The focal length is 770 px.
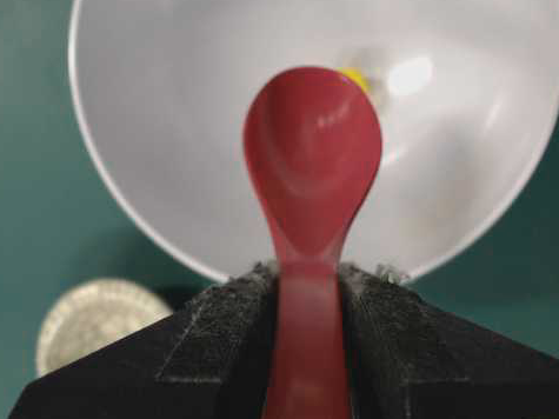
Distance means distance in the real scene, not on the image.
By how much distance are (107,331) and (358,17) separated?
154 mm

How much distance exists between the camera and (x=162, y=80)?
0.271 m

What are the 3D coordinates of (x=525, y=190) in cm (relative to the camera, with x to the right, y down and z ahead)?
(9.3, -0.7, 28.7)

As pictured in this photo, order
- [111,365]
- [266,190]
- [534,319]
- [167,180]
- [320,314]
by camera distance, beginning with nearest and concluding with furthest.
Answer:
[111,365] → [320,314] → [266,190] → [167,180] → [534,319]

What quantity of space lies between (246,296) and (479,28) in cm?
16.7

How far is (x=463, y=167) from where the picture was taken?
0.254m

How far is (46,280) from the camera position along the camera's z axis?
32.4cm

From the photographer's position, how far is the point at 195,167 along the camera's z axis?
0.270 m

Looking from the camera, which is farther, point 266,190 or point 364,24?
point 364,24

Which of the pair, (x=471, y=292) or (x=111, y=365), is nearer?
(x=111, y=365)

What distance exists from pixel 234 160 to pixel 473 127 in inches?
3.34

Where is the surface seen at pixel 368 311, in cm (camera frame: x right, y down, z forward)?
(1.4, 1.6, 11.7)

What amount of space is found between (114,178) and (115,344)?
0.481ft

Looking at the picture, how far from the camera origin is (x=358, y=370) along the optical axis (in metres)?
0.128

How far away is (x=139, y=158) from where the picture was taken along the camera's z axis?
0.256 metres

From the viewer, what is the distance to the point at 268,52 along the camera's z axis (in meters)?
0.285

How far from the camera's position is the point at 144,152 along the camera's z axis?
0.258m
